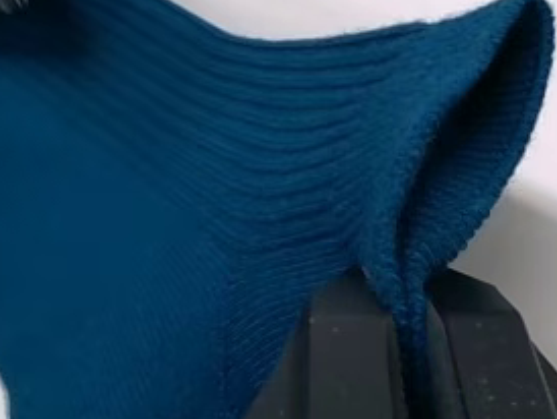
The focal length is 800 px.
I need to know: is the point at column 190, row 291 nearer the camera than the point at column 474, row 198 is? no
How distant is the point at column 482, row 98 from the point at column 295, row 100, in inches? Leave out the unit. 1.3
Okay, how far behind the point at column 100, row 393 does the point at column 47, row 49 sit, in inches? Leave out the unit. 1.8
Find the depth of the point at column 417, row 157. Answer in inches. Leave out the unit. 3.5
